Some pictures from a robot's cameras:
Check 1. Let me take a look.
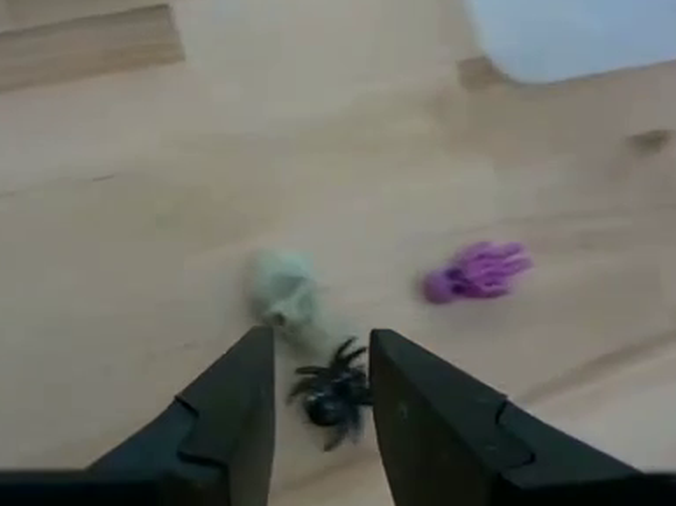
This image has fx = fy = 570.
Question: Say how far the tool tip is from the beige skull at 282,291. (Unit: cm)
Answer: 7.3

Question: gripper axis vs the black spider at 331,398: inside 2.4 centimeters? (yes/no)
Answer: no

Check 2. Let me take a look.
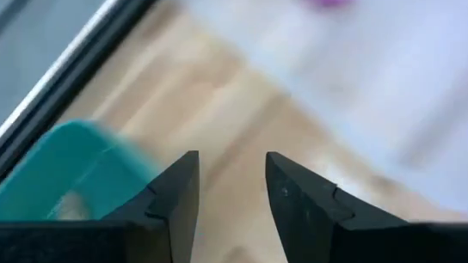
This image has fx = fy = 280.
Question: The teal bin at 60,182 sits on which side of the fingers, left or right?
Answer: left

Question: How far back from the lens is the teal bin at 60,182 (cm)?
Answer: 22.1

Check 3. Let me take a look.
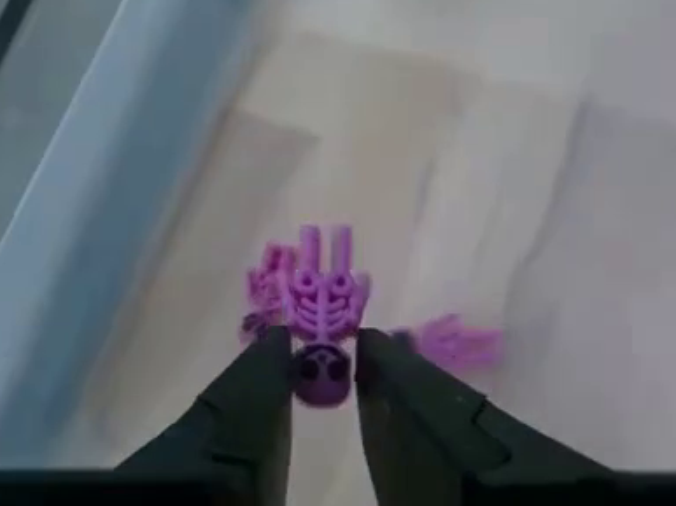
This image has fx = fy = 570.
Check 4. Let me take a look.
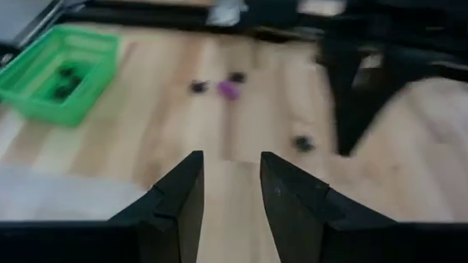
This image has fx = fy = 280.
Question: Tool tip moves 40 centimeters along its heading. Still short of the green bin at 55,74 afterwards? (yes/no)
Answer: no

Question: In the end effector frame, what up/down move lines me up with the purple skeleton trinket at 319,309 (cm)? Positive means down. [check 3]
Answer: -0.9

